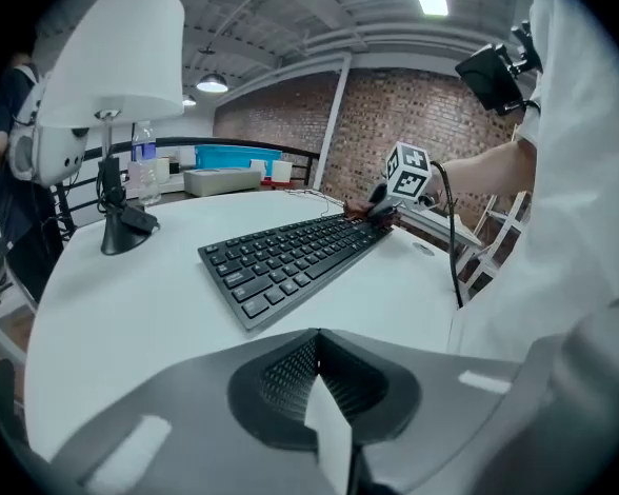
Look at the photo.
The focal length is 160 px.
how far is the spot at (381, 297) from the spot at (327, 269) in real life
That's roughly 3.2 in.
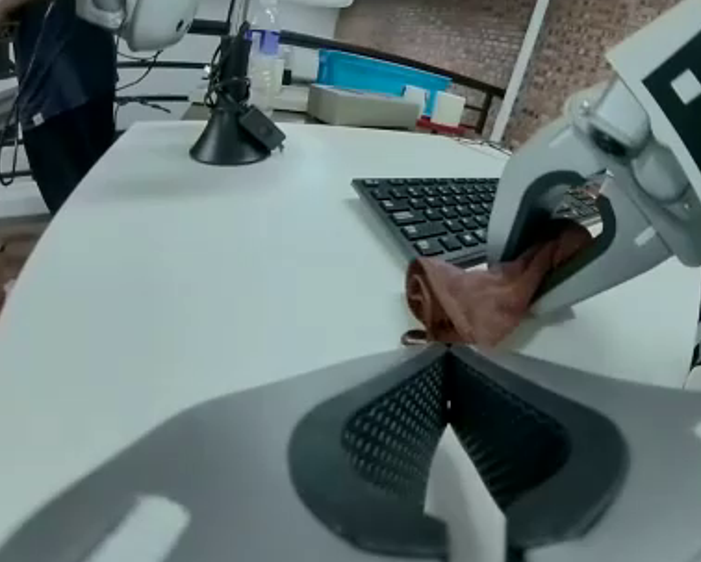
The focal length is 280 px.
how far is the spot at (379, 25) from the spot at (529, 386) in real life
That's roughly 206.0 in.
